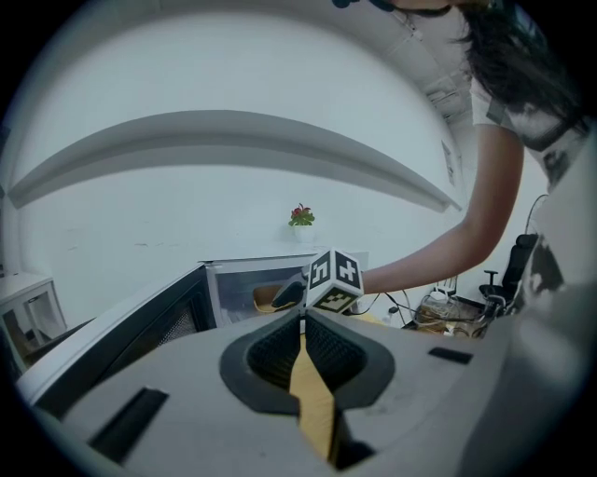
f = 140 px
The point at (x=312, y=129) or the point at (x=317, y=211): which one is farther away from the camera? The point at (x=317, y=211).
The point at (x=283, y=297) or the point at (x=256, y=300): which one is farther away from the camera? The point at (x=256, y=300).
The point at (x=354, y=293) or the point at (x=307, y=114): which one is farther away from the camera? The point at (x=307, y=114).
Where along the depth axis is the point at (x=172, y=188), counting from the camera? Approximately 468 mm.
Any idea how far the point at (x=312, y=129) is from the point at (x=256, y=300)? Approximately 729 mm.
